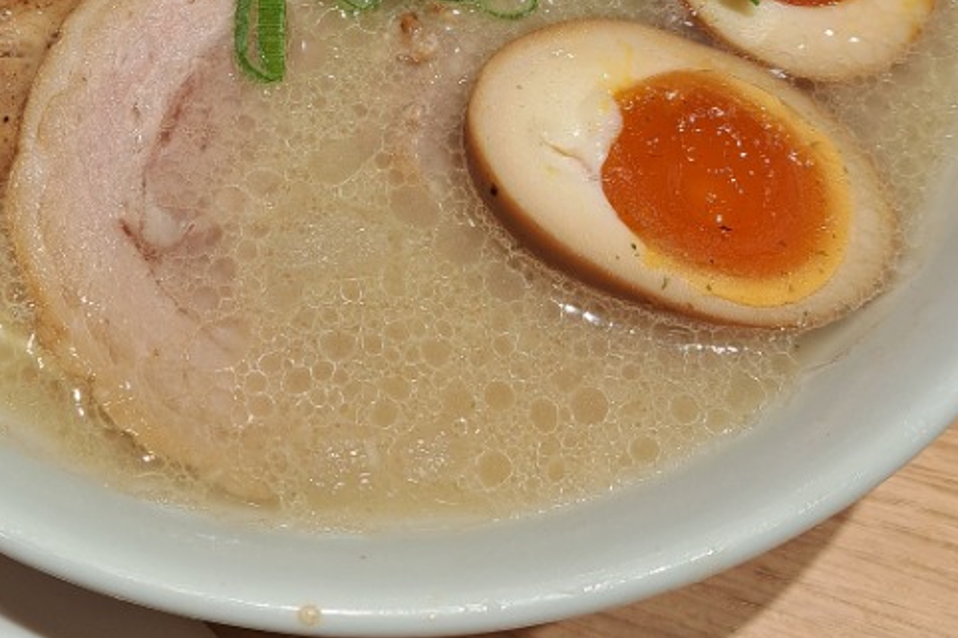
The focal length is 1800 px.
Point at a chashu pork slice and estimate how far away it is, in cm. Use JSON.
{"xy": [142, 189], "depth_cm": 23.1}
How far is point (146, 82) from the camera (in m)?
0.234
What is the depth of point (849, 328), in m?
0.219
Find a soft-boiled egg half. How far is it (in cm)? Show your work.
Pixel: (676, 175)
Endpoints: (474, 88), (887, 263)
Apparent size = √((887 - 474)² + (263 - 88)²) = 449 px
Actual size ≈ 5.6 cm
Distance from the camera = focal length × actual size / apparent size = 1800 × 5.6 / 449 = 22.4 cm
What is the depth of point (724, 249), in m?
0.219
